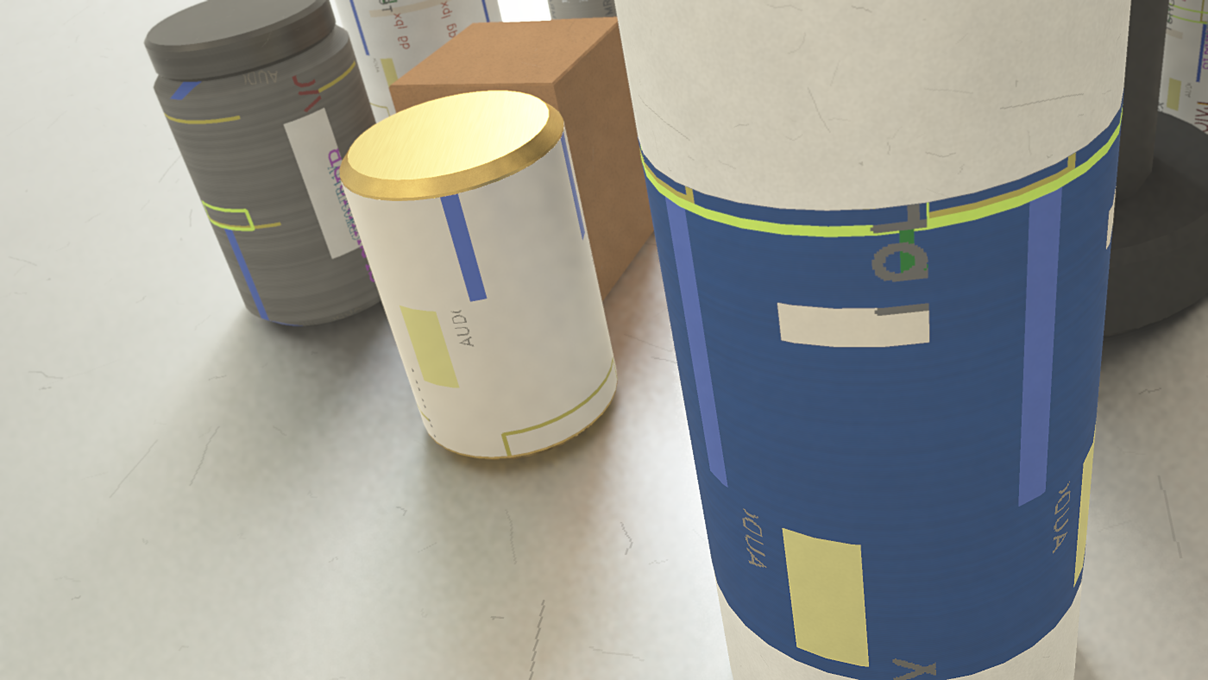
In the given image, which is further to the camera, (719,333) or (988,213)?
(719,333)

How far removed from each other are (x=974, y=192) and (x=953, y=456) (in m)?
0.053

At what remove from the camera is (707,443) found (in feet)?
0.764

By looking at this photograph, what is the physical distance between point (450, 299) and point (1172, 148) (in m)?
0.276

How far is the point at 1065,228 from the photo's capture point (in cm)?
18.4

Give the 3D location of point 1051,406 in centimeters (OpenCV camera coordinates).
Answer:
(8.2, 1.2, 20.4)

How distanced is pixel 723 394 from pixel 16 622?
0.903ft

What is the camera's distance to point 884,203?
6.84 inches

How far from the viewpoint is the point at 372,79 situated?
1.942 ft

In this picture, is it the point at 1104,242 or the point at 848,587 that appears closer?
the point at 1104,242

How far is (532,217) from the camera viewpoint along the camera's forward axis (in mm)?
342

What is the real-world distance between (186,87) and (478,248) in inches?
6.78

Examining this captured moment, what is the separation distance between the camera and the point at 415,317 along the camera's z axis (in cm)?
35.8

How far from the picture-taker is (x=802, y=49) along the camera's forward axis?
163 mm

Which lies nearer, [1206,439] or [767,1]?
[767,1]

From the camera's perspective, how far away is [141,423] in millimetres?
451

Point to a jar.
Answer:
(271,147)

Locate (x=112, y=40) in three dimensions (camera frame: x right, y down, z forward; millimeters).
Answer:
(-434, -264, 979)
